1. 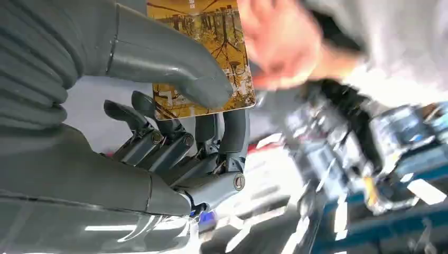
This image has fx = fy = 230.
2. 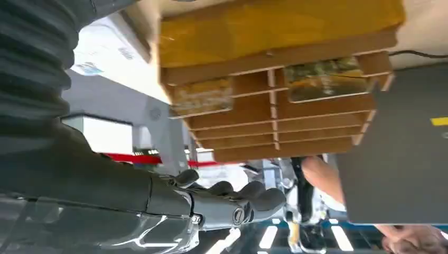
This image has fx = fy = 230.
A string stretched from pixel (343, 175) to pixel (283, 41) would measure 0.8 feet.
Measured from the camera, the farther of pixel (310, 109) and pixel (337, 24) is pixel (310, 109).
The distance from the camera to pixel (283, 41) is 0.6 feet.
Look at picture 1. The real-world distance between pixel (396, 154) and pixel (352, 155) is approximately 1.1 feet.
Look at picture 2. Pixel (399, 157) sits 1.1 feet from the camera.
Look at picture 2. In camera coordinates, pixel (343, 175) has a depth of 1.1 feet.
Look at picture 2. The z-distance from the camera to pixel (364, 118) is 0.8 feet.
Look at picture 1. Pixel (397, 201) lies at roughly 5.2 feet from the camera.
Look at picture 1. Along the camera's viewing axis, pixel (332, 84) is 5.7 feet out.
